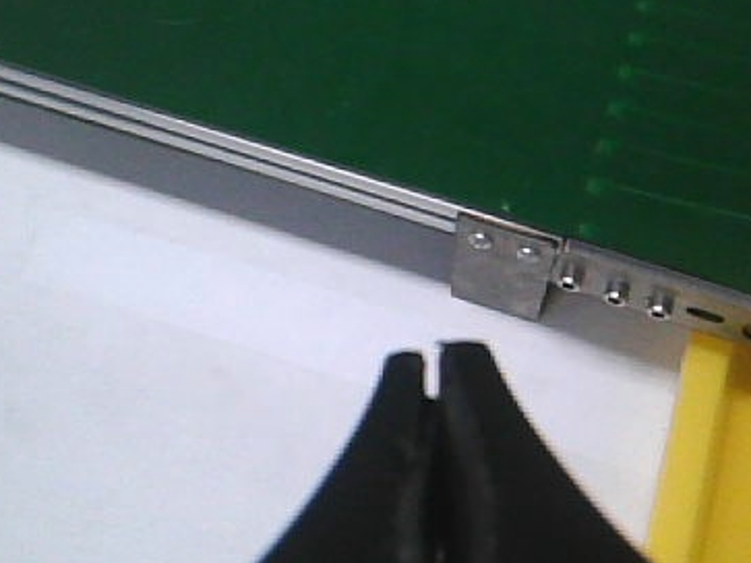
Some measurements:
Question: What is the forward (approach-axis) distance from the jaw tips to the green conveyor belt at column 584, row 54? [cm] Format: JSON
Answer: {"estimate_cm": 24.2}

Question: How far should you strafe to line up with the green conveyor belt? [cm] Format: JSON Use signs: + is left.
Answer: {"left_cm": -4.9}

